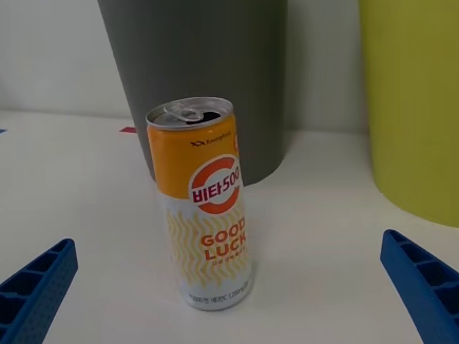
Input: Distance from camera: which is greater, the can or the gray bin? Reply in plain English.
Output: The farther one is the gray bin.
Input: will need to grip the can, how wide is it
Give it in centimetres. Reply in plain English.
Output: Close to 5.0 cm.
Input: The can — real length? Give it in centimetres. Reply in plain English.
Output: About 14.0 cm, I think.
